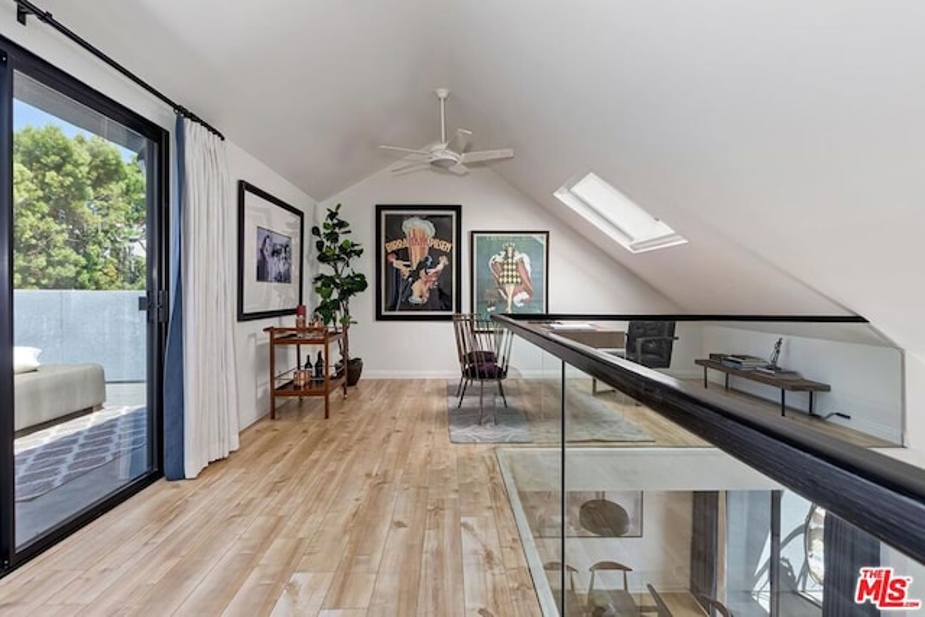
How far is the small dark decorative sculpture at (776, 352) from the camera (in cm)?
453.1
